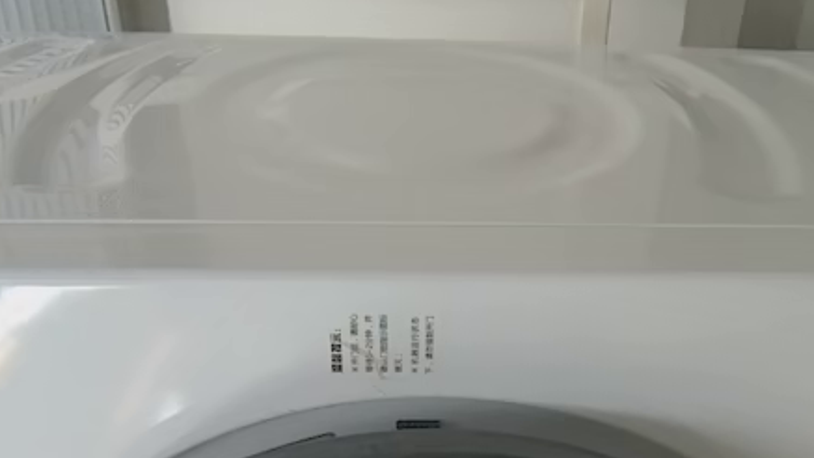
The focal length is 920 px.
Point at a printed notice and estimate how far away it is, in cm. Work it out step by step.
Pixel: (384, 345)
Edges: (328, 343), (440, 343)
Apparent size = 440 - 328 = 112 px
Physical size ≈ 4.6 cm
Depth = focal length × physical size / apparent size = 920 × 4.6 / 112 = 37.8 cm
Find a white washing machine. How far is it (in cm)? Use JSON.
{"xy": [95, 341], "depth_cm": 37.6}
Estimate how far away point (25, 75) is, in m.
0.609
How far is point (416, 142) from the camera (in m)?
0.512
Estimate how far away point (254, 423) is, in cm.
39.9
